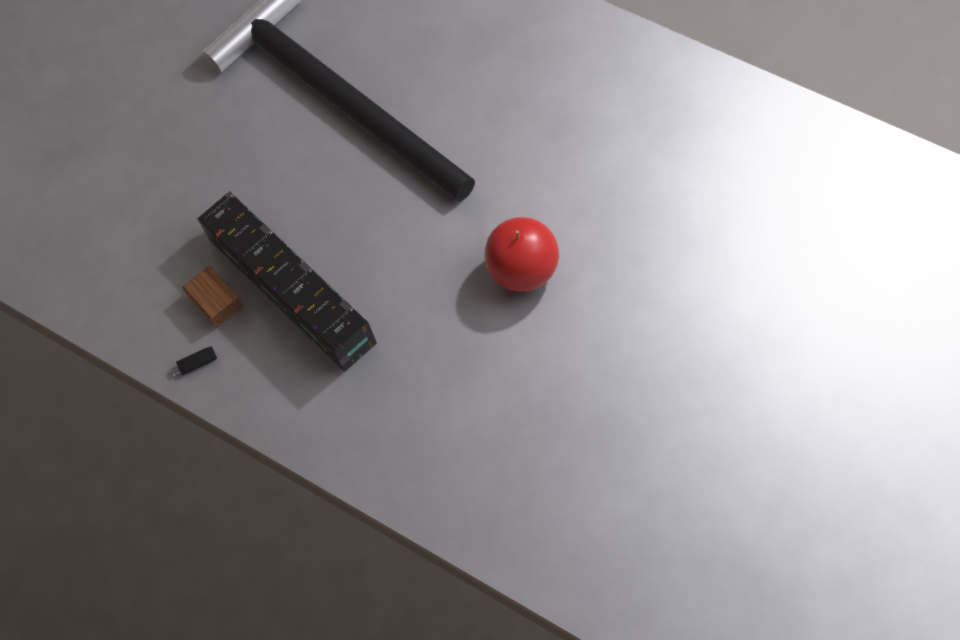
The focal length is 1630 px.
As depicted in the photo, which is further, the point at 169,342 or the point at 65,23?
the point at 65,23

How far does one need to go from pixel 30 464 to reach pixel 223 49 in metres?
0.785

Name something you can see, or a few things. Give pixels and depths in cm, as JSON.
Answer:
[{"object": "block", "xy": [213, 296], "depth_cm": 143.5}, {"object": "plug", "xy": [194, 361], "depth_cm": 142.5}]

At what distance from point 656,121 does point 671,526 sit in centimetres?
38.7

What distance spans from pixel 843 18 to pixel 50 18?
1130mm

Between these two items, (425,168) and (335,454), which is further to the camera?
(425,168)

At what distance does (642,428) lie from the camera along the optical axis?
135.6cm

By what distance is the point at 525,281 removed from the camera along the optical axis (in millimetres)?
1387

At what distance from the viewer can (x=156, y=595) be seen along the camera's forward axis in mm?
2003

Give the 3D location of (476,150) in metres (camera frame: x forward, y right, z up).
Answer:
(1.494, -0.003, 0.156)

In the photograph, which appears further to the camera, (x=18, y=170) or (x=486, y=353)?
(x=18, y=170)

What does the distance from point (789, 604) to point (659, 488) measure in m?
0.140

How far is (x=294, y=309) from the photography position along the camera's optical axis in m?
1.395

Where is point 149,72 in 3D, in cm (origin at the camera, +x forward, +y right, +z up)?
(157.7, -32.0, 24.0)

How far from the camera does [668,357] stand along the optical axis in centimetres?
138.2

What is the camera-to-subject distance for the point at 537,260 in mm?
1379

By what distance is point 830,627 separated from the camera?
126.6 centimetres

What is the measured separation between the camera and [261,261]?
1419mm
